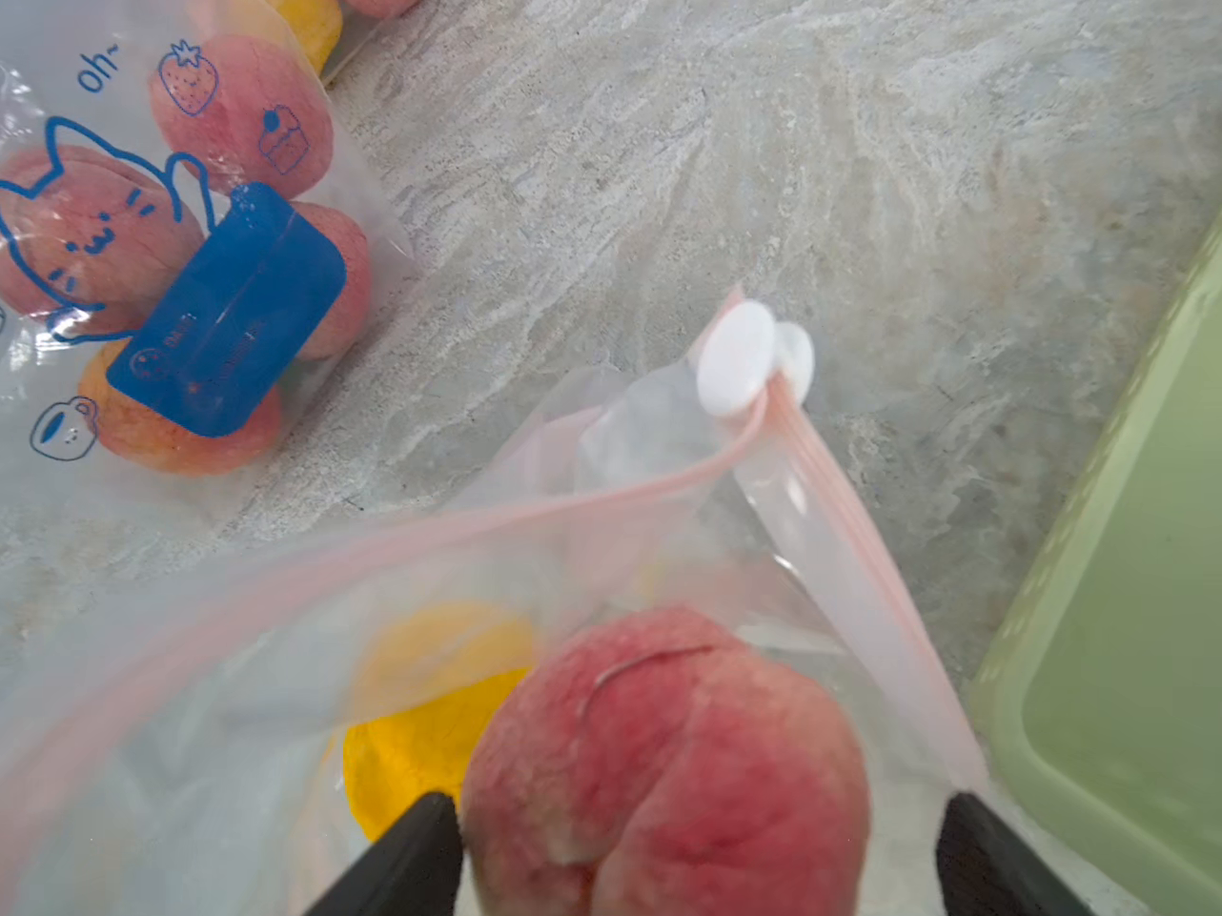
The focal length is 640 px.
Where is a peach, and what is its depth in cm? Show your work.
Position in the image: (665, 804)
Endpoints: (462, 822), (869, 822)
Apparent size = 869 - 462 = 407 px
Real size ≈ 5.8 cm
Distance = focal length · real size / apparent size = 640 · 5.8 / 407 = 9.1 cm
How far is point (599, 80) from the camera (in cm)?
33.0
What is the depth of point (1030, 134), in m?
0.281
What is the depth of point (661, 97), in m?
0.320
